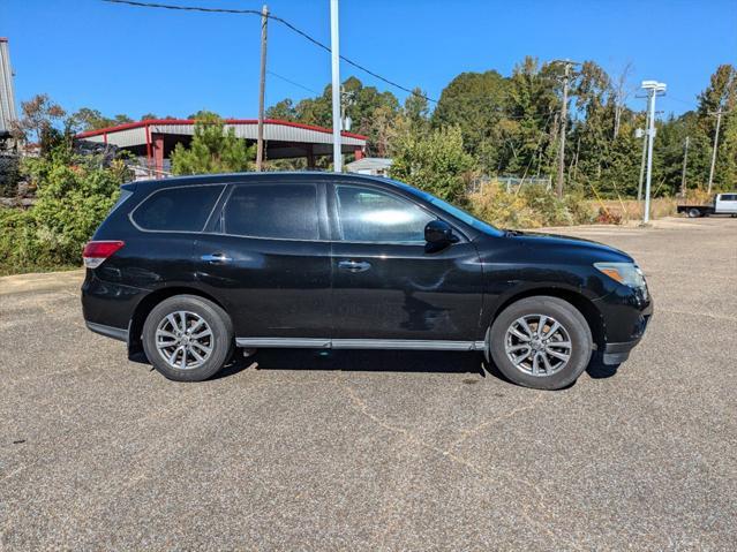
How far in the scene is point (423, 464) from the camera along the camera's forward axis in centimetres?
306

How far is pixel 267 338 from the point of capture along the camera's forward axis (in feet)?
14.3

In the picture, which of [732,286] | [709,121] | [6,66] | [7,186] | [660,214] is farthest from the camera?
[709,121]

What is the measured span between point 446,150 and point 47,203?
499 inches

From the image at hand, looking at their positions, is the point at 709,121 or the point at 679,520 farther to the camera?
the point at 709,121

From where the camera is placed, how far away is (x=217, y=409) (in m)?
3.87

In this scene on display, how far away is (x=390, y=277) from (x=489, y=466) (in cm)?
164

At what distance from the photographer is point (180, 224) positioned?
14.7 feet

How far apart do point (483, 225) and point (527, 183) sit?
942 inches

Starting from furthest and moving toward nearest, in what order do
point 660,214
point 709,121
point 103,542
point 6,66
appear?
1. point 709,121
2. point 660,214
3. point 6,66
4. point 103,542

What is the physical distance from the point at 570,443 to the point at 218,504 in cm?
216

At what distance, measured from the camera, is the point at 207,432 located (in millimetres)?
3496

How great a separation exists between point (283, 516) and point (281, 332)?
1.91 m

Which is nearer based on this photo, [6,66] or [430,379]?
[430,379]

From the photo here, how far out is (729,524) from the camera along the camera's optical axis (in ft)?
8.18

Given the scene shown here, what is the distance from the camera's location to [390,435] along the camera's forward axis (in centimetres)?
345

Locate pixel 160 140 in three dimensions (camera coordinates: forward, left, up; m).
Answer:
(27.39, 10.92, 7.16)

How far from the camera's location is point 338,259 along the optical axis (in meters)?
4.18

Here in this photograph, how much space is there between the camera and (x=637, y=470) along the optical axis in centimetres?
299

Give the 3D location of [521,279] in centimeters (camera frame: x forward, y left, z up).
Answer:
(409, -120, -3)

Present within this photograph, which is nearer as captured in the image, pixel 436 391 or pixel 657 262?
pixel 436 391

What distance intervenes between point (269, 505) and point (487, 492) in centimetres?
115

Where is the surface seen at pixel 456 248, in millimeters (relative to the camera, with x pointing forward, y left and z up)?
(4164, -701, 221)
